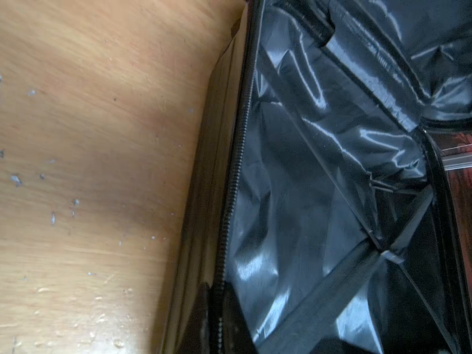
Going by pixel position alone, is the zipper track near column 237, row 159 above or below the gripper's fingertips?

Above.

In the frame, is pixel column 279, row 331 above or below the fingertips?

Below.

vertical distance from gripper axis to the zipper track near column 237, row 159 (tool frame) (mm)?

Up: 52mm.

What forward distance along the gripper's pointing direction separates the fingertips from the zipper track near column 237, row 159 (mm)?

Approx. 25mm.

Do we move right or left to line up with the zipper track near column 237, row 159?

Right.

